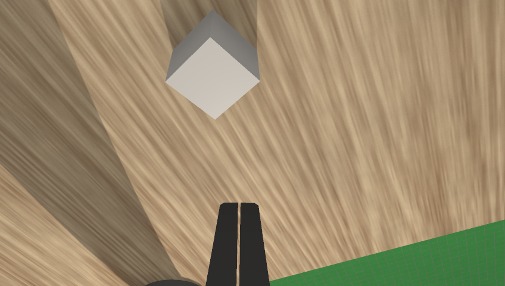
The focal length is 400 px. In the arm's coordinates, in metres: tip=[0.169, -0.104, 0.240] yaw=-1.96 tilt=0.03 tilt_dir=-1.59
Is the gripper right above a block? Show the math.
Block: pixel (213, 65)
Where the gripper would land: (235, 28)
Error right in the picture ≈ -0.014 m
Error up in the picture ≈ -0.006 m
Picture right, in the arm's axes = (cos(yaw), sin(yaw)) = (cos(-1.96), sin(-1.96)) = (-0.379, -0.925)
Picture up, in the arm's axes = (-sin(yaw), cos(yaw)) = (0.925, -0.379)
Move = error right * picture right + error up * picture up = -0.014 * (-0.379, -0.925) + (-0.006) * (0.925, -0.379) = (0.000, 0.015) m
New position = tip + move = (0.169, -0.104) + (0.000, 0.015) = (0.169, -0.089) m
Length of the move = sqrt(0.000^2 + 0.015^2) = 0.015 m
Lined up (within 0.02 m)? 0.015 < 0.02, so yes
